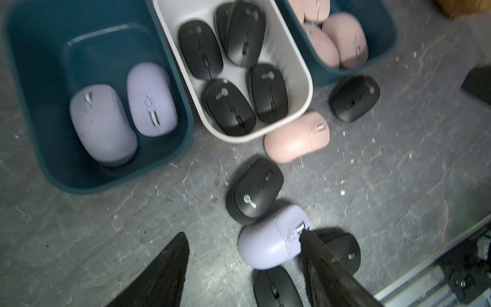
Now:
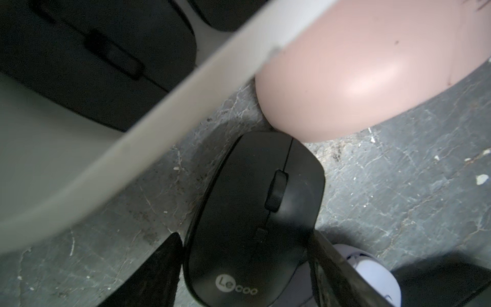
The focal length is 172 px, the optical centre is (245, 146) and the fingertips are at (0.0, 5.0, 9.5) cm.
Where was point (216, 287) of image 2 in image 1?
[243, 200]
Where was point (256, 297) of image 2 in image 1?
[254, 207]
